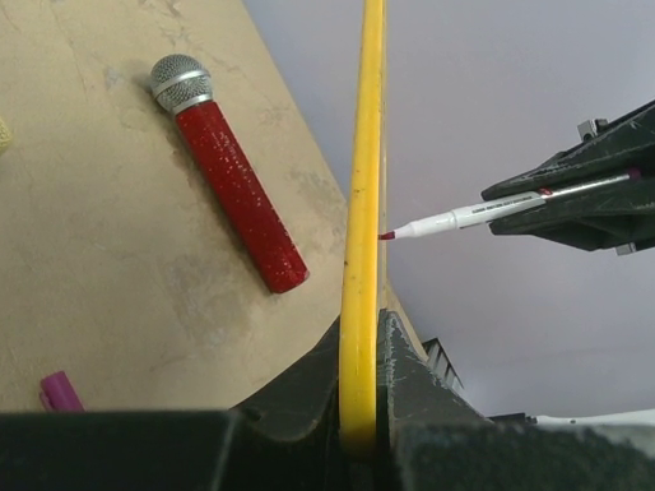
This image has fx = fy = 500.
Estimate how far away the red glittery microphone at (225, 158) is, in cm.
43.3
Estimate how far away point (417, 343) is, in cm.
76.6
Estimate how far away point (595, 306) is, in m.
0.734
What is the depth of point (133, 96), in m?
0.415
